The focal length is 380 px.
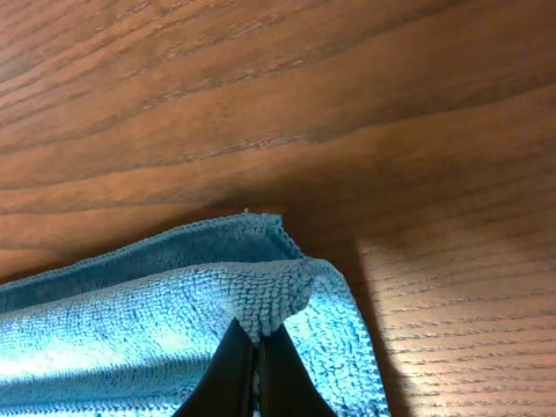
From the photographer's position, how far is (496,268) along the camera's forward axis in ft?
0.377

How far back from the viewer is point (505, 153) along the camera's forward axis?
11.1cm

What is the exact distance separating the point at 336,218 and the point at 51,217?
0.132m

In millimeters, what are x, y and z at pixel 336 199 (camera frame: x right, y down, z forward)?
(19, -3, 127)

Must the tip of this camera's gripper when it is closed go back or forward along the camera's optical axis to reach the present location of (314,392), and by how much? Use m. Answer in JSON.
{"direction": "back", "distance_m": 0.035}

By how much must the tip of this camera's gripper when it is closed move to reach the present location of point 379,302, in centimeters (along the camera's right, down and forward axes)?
(4.0, -0.3, 3.2)

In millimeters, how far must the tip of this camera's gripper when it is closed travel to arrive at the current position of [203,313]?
29

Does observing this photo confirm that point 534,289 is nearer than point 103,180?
Yes

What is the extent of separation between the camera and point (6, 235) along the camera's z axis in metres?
0.180

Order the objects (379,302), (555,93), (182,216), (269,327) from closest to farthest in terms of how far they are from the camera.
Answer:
(269,327)
(555,93)
(379,302)
(182,216)

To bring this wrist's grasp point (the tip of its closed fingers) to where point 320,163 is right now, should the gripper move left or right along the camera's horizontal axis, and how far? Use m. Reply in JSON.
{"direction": "right", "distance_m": 0.021}

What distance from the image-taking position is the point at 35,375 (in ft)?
0.532

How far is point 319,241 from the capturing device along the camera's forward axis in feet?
0.428

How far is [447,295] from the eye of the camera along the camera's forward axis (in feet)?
0.393

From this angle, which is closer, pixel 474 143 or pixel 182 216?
pixel 474 143

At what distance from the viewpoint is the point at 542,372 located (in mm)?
114

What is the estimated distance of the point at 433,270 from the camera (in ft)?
0.394

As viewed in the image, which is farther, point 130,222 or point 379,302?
point 130,222

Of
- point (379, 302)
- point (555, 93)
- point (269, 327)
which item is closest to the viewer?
point (269, 327)

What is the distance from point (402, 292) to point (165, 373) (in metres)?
0.090

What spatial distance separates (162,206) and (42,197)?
68 mm

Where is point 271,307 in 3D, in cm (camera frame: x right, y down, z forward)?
(-0.2, 2.4, 9.0)

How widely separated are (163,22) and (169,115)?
35 mm

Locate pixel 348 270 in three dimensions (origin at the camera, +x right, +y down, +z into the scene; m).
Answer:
(0.023, 0.021, 0.129)

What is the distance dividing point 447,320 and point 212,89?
11.1cm

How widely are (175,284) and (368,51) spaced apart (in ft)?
0.317

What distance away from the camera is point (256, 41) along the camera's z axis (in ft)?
0.426
